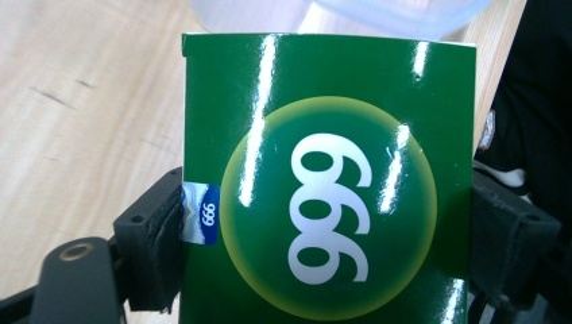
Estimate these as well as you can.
**Estimate, in the real 3D scene, the distance from the surface at (374, 60) to the green box at (327, 182).**
~31 mm

**How far is the green box at (327, 182) from me, looking through this camera?**
~66 mm

**How far off is the surface at (84, 104) from whoever took this picture?**
~230 mm

**the depth at the surface at (157, 305)?**
~68 mm

